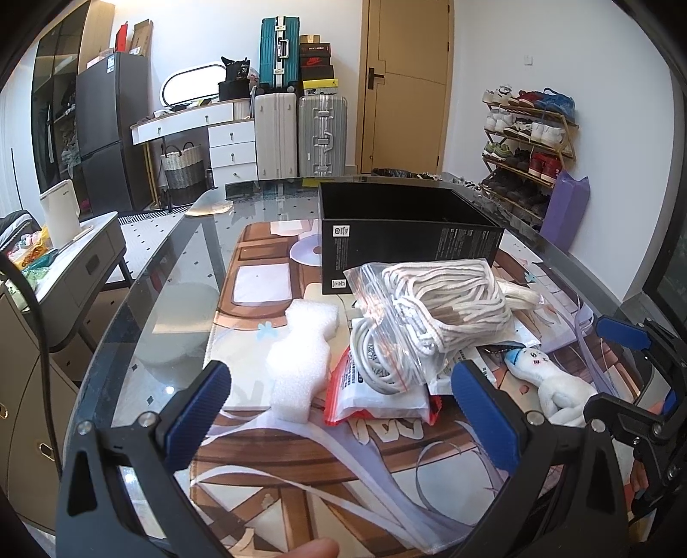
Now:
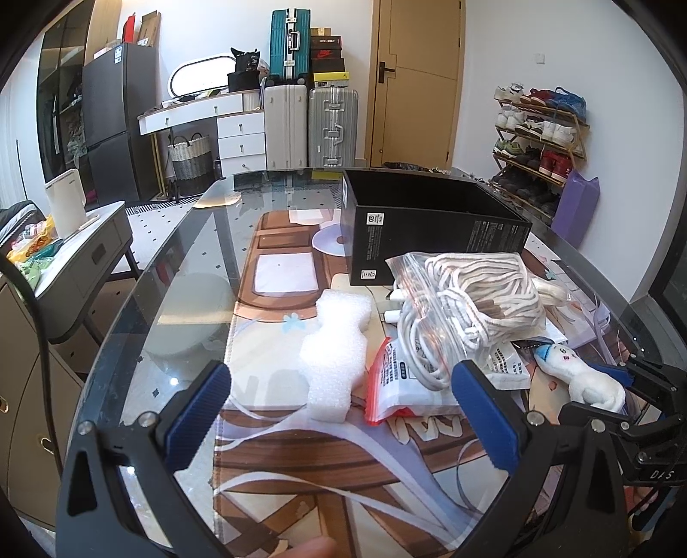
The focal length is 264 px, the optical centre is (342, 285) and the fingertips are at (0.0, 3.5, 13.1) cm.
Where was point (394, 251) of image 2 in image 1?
[359, 262]
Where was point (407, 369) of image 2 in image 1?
[361, 373]
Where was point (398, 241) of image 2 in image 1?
[366, 251]
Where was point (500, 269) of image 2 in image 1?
[461, 276]
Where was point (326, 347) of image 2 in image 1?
[291, 353]
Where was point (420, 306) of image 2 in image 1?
[376, 314]
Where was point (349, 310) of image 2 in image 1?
[315, 319]
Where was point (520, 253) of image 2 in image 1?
[490, 259]
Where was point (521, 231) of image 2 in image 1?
[493, 236]
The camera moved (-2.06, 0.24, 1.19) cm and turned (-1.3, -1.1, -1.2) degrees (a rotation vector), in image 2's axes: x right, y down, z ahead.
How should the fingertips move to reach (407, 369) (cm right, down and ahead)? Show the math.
In image 1: (361, 373)
Lens distortion: small
Corrected for the turn = (361, 373) rotated by (1.3, 1.1, 1.2) degrees = (364, 367)
Shift in x = 364 - 407 = -43 px
Pixels from centre = 364 - 342 = 22 px
Depth = (focal length * move right - pixels from centre * move ahead) / shift = (264 * (-2.06) - 22 * 1.19) / (-43) = (-543.84 - 26.18) / (-43) = -570.02 / (-43) = 13.3 cm
Right of the camera: about 3.5 cm
Down from the camera: about 4.5 cm
Offset = (right, down, depth) - fingertips = (3.5, 4.5, 13.3) - (0.0, 3.5, 13.1) = (3.5, 1.0, 0.2) cm
Is that point where the fingertips would close? maybe
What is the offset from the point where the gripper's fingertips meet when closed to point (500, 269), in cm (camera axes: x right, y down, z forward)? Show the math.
In image 1: (461, 276)
Lens distortion: too large to triangulate
Depth: about 15.4 cm
Right of the camera: about 10.6 cm
Down from the camera: about -1.1 cm
Offset = (right, down, depth) - fingertips = (10.6, -1.1, 15.4) - (0.0, 3.5, 13.1) = (10.6, -4.6, 2.3) cm
Is that point where the fingertips would close? no
